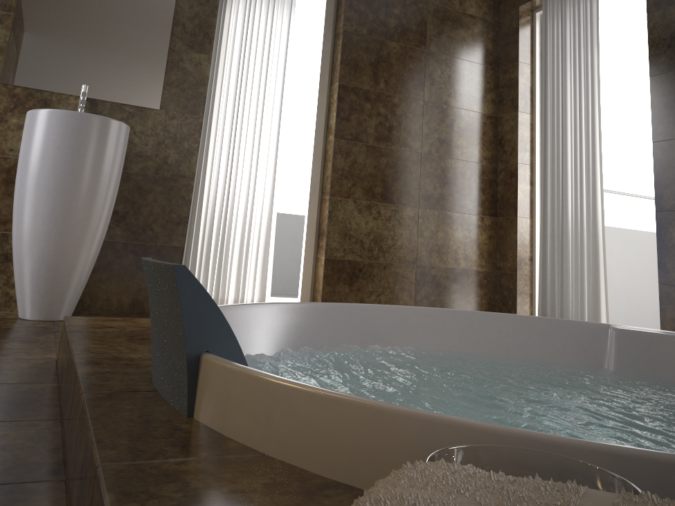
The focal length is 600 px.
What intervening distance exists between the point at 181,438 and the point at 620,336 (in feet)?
5.47

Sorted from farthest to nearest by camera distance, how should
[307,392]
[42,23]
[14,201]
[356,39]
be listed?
[356,39]
[42,23]
[14,201]
[307,392]

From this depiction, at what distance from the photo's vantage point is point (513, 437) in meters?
0.63

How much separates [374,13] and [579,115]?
4.69 feet

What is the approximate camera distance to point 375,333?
2.14 metres

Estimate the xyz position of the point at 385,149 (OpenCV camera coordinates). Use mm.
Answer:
(305, -647, 3761)

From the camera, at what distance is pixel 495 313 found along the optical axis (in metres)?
2.29

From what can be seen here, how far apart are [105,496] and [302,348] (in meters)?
1.28

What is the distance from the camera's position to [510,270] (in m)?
4.02

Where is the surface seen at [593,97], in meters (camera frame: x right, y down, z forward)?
(1.48, -0.88, 3.35)

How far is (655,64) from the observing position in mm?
3039

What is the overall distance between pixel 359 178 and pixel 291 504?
3124 millimetres

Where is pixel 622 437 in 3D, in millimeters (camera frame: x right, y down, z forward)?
(517, 326, 1189)

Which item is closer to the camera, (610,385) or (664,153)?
(610,385)

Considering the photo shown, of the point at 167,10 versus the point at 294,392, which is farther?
the point at 167,10

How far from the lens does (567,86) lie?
3537 mm

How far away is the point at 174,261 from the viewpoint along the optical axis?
3.22 m

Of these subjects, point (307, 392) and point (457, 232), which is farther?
point (457, 232)

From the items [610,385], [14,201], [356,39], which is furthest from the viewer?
[356,39]

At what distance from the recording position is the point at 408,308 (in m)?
2.25

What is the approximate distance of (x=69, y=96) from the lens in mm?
2955

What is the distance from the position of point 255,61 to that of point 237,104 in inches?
11.0

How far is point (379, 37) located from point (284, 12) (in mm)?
672
